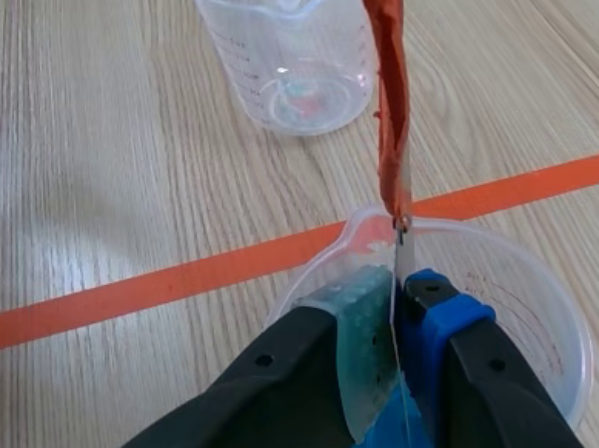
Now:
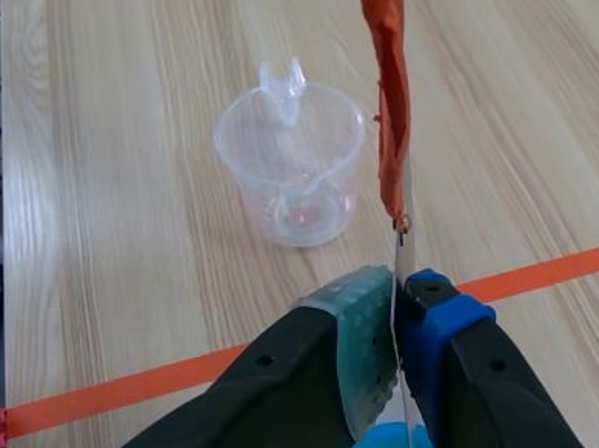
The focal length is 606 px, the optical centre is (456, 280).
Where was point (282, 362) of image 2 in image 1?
on the gripper
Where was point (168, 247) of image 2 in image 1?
[133, 146]
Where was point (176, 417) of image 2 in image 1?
on the gripper
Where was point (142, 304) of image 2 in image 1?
[93, 210]
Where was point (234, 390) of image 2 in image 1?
on the gripper
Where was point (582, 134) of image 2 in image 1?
out of view
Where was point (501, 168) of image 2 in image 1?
[556, 50]
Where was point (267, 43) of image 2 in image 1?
out of view
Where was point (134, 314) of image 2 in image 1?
[82, 223]
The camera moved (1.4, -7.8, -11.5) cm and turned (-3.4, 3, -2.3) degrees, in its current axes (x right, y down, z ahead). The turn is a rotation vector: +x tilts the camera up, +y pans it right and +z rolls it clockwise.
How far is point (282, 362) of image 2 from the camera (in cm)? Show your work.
Same point in image 1: it moves with the camera, so can't triangulate
Depth ≈ 8.7 cm
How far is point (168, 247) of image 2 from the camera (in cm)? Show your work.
Same point in image 1: (133, 146)
Lens distortion: small
Corrected for the turn = (133, 146) rotated by (3.4, -3, 2.3) degrees = (92, 89)
Disparity in y = 89 − 247 = -158 px
Pixels from centre = 89 − 280 = -191 px
Depth = (focal length × move down − pixels from centre × move ahead) ÷ disparity = (606 × (-7.8) − (-191) × (-11.5)) ÷ (-158) = (-4726.8 − 2196.5) ÷ (-158) = -6923.3 ÷ (-158) = 43.8 cm
